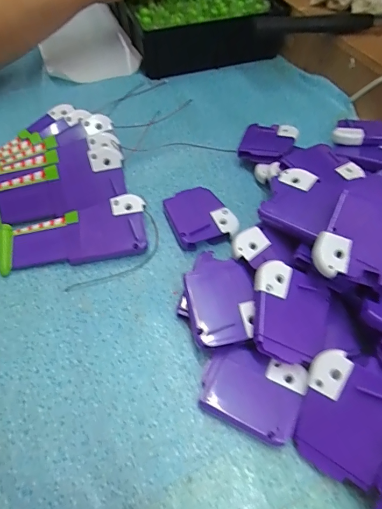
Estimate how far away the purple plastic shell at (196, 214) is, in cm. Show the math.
Endpoints: (174, 236), (235, 216)
True size ≈ 5.5 cm
Apparent size = √((235 − 174)² + (236 − 216)²) = 64 px
Focal length ≈ 370 px
Distance = focal length × true size ÷ apparent size = 370 × 5.5 ÷ 64 = 31.8 cm
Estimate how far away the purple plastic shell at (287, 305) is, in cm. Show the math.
Endpoints: (282, 261), (282, 361)
True size ≈ 6.4 cm
Apparent size = 361 − 261 = 100 px
Distance = focal length × true size ÷ apparent size = 370 × 6.4 ÷ 100 = 23.7 cm
